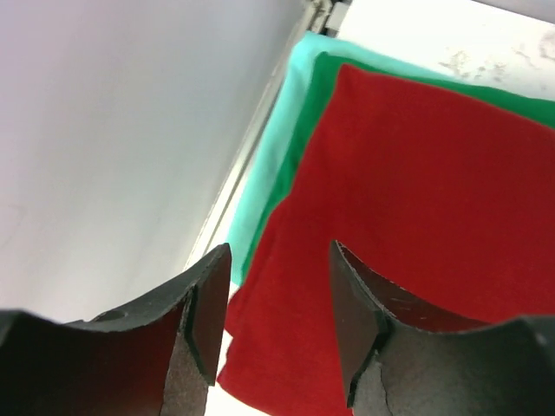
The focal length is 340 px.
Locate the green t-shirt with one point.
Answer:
(299, 121)

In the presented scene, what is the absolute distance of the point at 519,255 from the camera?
0.18 meters

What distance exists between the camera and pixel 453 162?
198mm

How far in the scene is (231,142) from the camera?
297 mm

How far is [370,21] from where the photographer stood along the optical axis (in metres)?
0.25

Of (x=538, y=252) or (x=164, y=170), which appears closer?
(x=538, y=252)

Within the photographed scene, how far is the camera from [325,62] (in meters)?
0.23

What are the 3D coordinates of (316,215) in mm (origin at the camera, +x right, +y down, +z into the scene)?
(22, 4, 219)

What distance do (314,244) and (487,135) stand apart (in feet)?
0.39

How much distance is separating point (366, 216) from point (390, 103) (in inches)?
2.78

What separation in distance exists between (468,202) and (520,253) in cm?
3.8

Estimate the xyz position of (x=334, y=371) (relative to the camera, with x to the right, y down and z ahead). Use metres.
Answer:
(0.032, 0.099, 0.206)

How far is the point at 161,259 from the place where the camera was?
0.30 metres

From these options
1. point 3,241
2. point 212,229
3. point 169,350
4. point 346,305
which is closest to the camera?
point 169,350

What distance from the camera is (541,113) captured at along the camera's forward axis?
0.640 feet

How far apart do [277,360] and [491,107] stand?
0.20m

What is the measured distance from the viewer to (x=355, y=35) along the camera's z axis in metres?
0.26

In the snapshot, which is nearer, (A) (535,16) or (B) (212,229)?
(A) (535,16)
